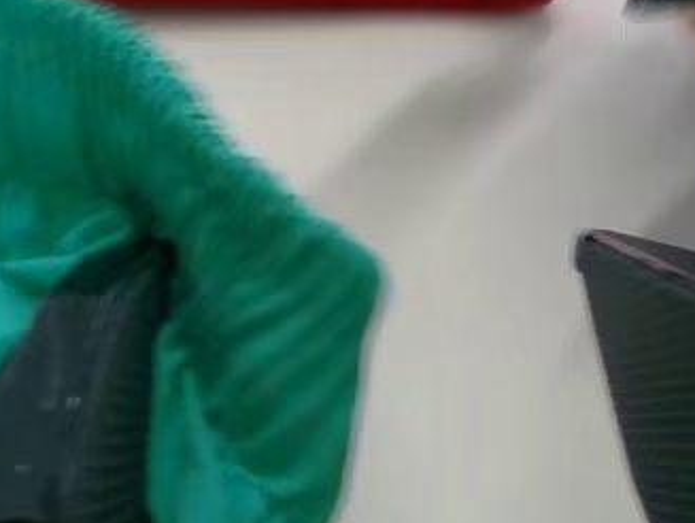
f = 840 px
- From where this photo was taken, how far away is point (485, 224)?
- 20.2 cm
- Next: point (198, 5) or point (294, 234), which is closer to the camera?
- Point (294, 234)
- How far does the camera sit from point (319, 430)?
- 8.8 cm
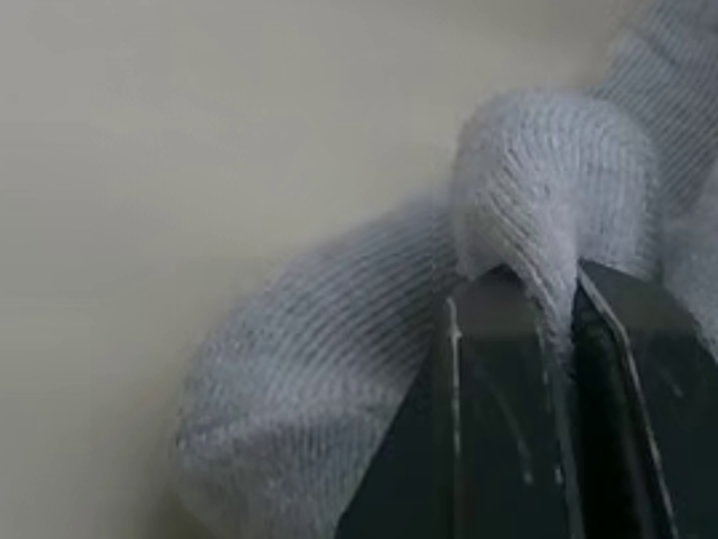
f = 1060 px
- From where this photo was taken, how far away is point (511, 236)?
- 8.7 cm
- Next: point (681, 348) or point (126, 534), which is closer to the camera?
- Point (681, 348)
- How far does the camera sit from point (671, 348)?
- 7.2 cm
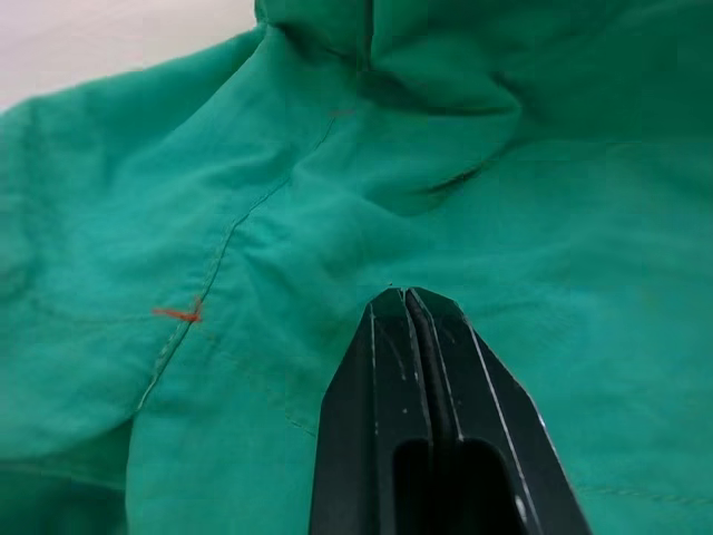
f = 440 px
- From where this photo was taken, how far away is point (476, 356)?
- 7.0 cm
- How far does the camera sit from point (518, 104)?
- 12.1 cm
